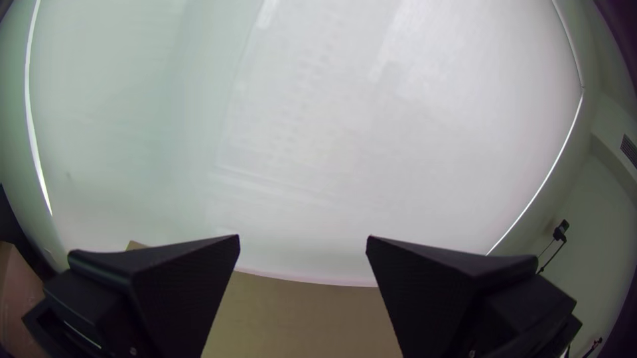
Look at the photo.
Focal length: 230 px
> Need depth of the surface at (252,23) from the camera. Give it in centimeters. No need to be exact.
I'd estimate 28 cm.
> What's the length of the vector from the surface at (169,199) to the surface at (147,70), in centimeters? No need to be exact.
roughly 28 cm
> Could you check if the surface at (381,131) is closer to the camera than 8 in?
No
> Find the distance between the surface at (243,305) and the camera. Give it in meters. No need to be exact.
Approximately 0.49 m.
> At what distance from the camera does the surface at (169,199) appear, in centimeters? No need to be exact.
It's about 44 cm away.
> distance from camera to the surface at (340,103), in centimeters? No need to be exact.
Roughly 38 cm.
